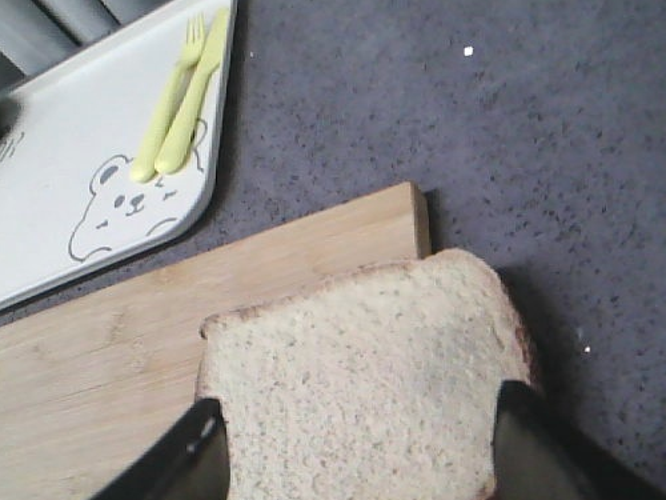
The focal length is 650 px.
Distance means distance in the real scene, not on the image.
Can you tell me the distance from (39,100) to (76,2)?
9.8 cm

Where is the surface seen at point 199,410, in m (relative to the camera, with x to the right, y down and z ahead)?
(-0.022, 0.026, 0.106)

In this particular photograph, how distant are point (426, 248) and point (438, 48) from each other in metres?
0.142

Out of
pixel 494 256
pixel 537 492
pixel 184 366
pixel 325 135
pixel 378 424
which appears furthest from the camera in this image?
pixel 325 135

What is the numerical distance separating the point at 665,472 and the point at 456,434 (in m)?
0.064

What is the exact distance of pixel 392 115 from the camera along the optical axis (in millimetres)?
358

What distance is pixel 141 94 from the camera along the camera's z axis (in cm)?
51.8

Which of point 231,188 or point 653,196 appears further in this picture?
point 231,188

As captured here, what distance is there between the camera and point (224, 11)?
513 mm

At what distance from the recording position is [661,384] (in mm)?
214

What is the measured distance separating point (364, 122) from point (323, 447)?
19.8cm

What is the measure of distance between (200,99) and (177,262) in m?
0.136

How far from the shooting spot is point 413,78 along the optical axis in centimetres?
36.7

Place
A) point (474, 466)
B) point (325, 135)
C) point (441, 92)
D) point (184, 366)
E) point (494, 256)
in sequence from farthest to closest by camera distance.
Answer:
point (325, 135) → point (441, 92) → point (184, 366) → point (494, 256) → point (474, 466)

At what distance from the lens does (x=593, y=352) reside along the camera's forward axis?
9.10 inches

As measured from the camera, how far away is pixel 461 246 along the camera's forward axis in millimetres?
286

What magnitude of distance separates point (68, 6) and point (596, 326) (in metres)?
0.577

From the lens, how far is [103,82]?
564 mm

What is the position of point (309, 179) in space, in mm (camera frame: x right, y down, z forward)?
(-13, -39, 364)

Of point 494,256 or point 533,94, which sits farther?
point 533,94

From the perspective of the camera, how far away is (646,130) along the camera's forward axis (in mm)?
270

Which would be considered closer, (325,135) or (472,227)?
(472,227)

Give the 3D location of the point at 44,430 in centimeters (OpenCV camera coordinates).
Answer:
(-14.5, 9.1, 33.7)
